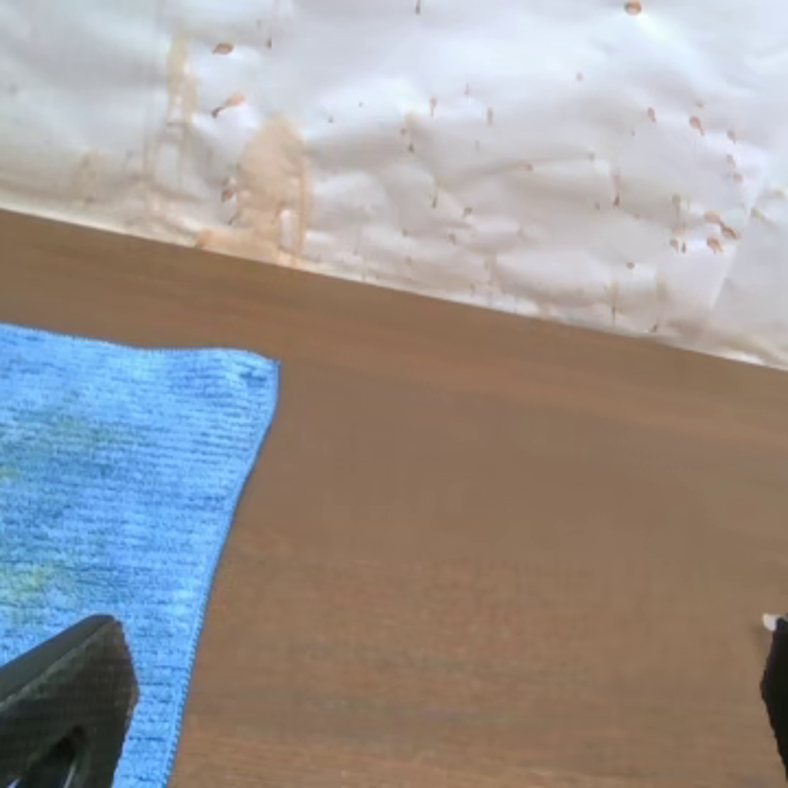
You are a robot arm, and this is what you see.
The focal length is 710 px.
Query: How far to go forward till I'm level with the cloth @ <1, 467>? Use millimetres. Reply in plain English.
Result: Projected onto the approach axis, the distance from the fingertips to the cloth @ <1, 467> comes to 201 millimetres.
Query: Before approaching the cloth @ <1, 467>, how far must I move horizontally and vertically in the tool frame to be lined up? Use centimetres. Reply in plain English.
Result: The alignment correction needed for the cloth @ <1, 467> in the gripper frame is 21.8 centimetres to the left and 10.6 centimetres down.
